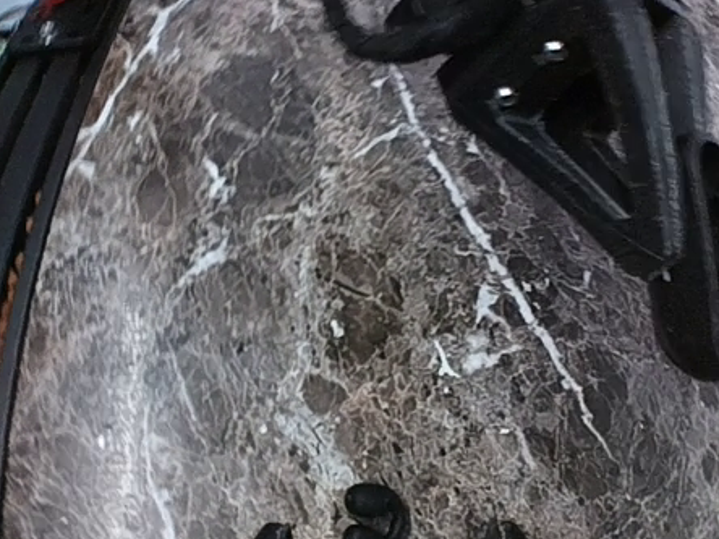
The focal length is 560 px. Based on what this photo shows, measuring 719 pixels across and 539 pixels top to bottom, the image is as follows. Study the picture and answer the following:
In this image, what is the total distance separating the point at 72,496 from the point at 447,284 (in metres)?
0.18

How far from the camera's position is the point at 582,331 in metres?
0.23

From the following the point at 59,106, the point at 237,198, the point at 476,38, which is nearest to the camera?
the point at 476,38

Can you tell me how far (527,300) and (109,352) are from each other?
18.2 centimetres

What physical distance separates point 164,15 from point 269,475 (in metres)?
0.31

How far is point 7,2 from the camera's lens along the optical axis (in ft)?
1.15

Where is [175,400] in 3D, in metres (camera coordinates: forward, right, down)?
(0.203, -0.071, 0.050)

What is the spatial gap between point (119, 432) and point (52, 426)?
0.095 feet

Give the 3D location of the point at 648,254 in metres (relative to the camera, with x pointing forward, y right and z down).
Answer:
(0.126, 0.072, -0.004)

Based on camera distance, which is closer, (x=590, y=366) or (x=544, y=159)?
(x=544, y=159)

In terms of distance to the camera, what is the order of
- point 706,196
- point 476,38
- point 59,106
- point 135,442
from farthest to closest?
point 59,106 > point 135,442 > point 476,38 > point 706,196

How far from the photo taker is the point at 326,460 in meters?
0.20

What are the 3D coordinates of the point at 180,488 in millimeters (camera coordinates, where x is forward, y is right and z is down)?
(185, -66, 79)

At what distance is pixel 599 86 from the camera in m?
0.14

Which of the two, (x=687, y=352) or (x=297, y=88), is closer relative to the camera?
(x=687, y=352)

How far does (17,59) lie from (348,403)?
32.1cm

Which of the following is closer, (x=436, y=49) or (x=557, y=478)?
(x=436, y=49)

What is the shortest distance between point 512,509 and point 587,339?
8.5 cm

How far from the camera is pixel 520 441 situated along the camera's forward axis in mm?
205

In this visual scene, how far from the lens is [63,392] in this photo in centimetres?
19.9

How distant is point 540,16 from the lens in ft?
0.43

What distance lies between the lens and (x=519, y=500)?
0.628 ft

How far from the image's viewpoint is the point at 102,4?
335mm
